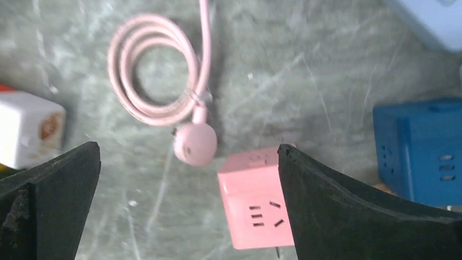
Sliding a ruler held flat across the picture from its top edge downward, which of the blue cube at column 430, row 133 or the plug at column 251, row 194 does the ruler reach first?
A: the blue cube
B: the plug
Answer:
A
If the picture were flipped upside down, would the plug be below the blue cube at column 430, row 133?
A: no
B: yes
Answer:
A
If a strip of tape covers one side edge of the picture far enough to hide the blue cube at column 430, row 133 but not the plug, which edge is it on: right or left?
A: right
B: left
Answer:
A
Starting at the blue cube at column 430, row 133 in the picture, which horizontal direction leads away from the plug, left or right?
A: right
B: left
Answer:
A
